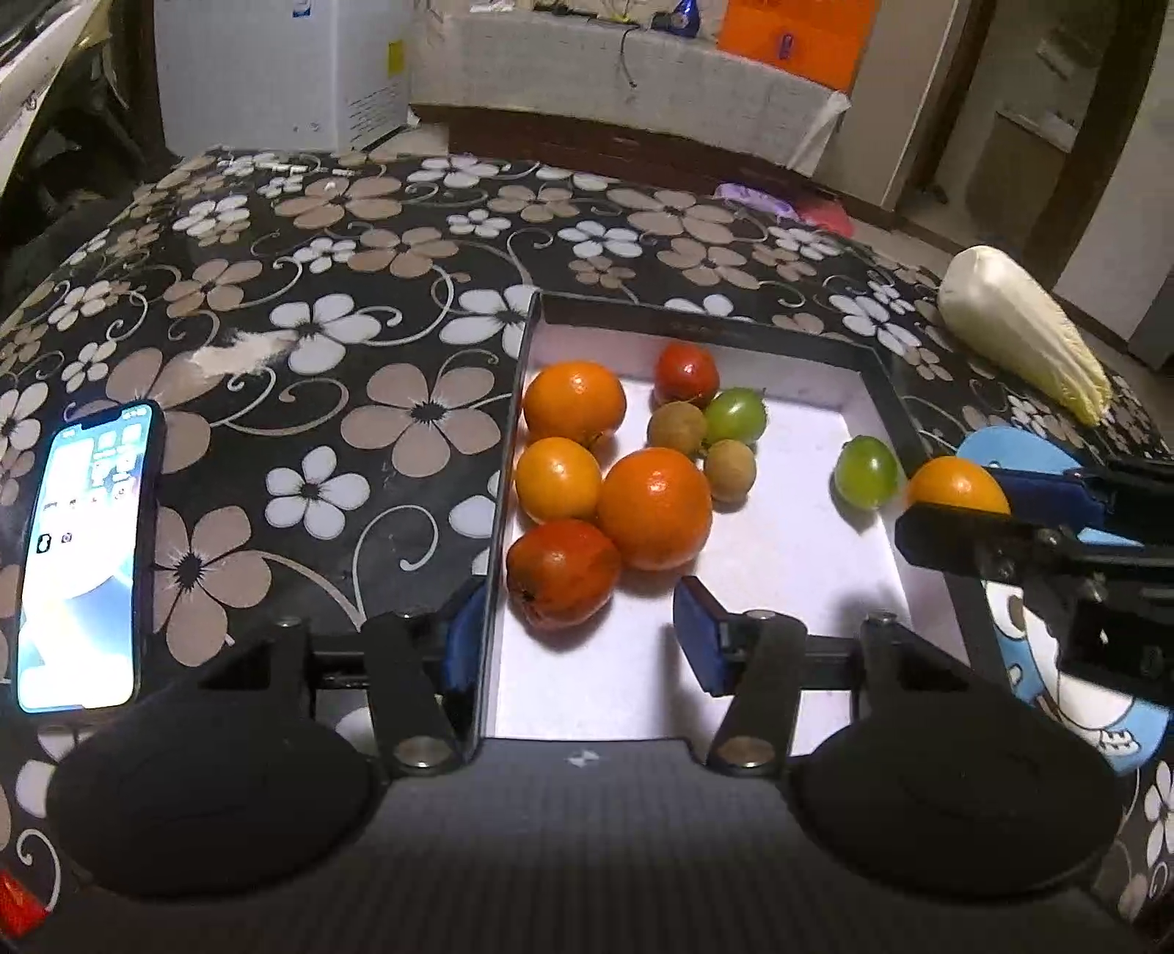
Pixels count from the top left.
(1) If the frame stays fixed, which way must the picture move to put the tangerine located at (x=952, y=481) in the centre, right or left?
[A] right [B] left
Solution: [B] left
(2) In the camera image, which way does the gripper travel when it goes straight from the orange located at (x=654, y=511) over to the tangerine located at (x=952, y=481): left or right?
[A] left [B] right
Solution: [B] right
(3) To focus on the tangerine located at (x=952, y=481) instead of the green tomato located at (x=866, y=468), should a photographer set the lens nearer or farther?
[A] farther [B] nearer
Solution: [B] nearer
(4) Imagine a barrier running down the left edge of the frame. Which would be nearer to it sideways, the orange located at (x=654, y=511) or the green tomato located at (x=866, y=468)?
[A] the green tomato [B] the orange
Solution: [B] the orange
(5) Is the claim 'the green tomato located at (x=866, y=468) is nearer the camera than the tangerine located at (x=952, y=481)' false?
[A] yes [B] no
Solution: [A] yes
